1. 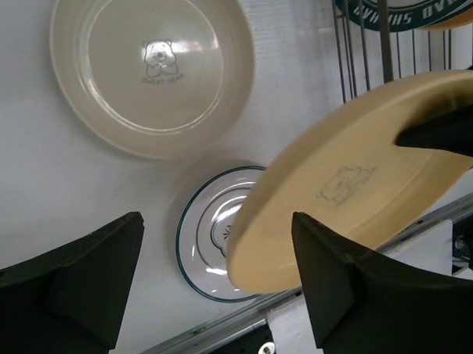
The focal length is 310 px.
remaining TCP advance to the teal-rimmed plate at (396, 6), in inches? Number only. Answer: 10.7
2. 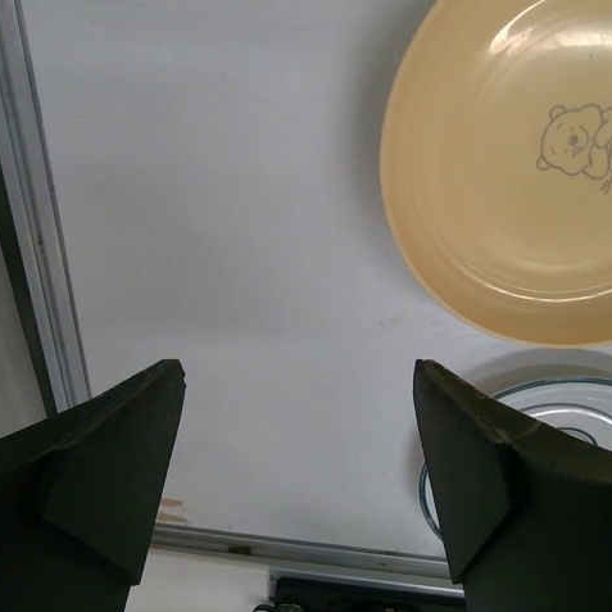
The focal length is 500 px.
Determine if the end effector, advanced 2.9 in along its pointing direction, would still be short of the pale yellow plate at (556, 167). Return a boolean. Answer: true
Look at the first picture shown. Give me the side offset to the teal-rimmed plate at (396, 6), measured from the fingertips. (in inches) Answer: 7.4 to the right
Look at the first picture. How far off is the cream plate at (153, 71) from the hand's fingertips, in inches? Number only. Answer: 8.4
